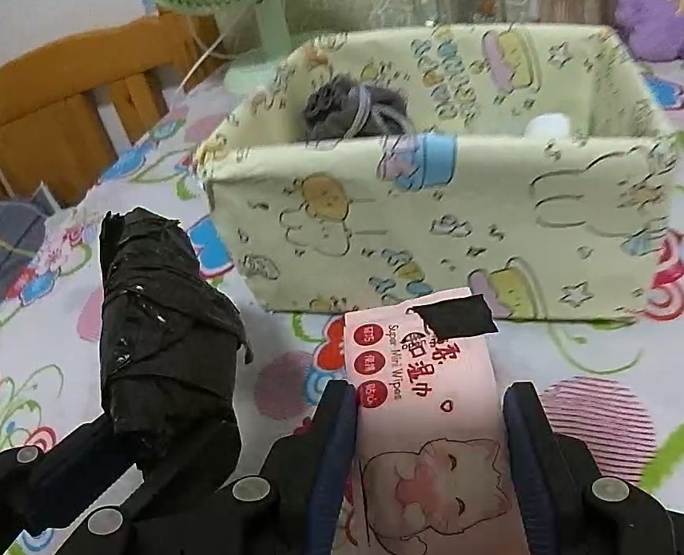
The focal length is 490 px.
what's the gap in depth from pixel (401, 110) to pixel (111, 109)
A rough figure will do. Say it as you would aloud.
Answer: Fifty-three centimetres
More than 30 centimetres between the camera and pixel (613, 359)? Return a boolean.
Answer: False
Identify the one closer to the camera: pixel (54, 319) or pixel (161, 134).
Answer: Pixel (54, 319)
Between pixel (477, 427) and pixel (242, 190), which is at greater depth?
Answer: Pixel (242, 190)
Estimate how far pixel (401, 110) lies from pixel (54, 319) in the physical scene. A rough figure will do. Say it as you would aloud.
Answer: Twenty-eight centimetres
